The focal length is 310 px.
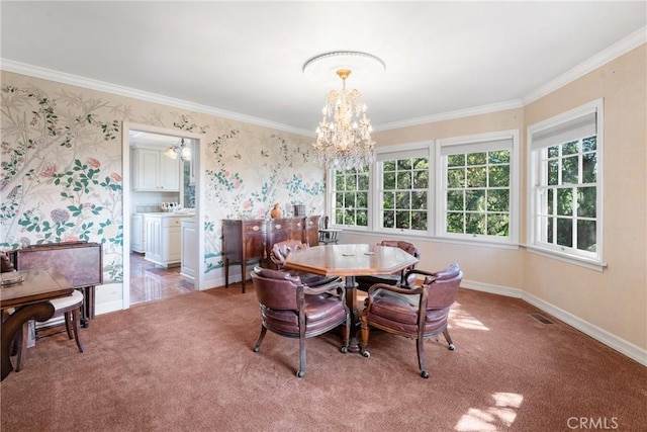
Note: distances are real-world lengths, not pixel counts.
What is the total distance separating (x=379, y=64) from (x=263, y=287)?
2.20 meters

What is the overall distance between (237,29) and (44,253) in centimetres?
268

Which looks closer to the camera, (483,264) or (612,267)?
(612,267)

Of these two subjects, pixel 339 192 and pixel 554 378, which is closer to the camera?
pixel 554 378

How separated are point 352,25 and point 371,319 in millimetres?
2247

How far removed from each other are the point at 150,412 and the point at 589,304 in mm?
3756

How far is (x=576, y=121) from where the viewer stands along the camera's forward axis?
3135mm

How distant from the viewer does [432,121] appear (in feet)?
15.6

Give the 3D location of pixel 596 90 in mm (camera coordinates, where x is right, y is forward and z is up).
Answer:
(2537, 2889, 1163)

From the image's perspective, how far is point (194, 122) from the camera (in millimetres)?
4234

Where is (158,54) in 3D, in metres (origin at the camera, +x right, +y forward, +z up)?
(-1.48, 2.78, 1.45)

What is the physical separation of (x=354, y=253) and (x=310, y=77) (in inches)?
70.8

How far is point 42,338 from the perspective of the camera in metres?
2.85

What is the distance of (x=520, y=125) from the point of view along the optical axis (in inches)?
158

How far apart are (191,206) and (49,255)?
179 inches

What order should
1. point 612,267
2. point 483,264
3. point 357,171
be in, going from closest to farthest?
point 612,267 < point 483,264 < point 357,171

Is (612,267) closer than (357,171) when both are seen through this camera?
Yes

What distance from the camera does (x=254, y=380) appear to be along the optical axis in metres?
2.21

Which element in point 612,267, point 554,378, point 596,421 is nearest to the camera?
point 596,421

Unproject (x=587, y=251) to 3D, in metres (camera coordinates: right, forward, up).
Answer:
(2.64, 3.11, -0.35)

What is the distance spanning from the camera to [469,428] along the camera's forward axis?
69.2 inches

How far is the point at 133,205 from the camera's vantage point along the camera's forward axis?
7094 millimetres

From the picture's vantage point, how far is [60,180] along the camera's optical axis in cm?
323
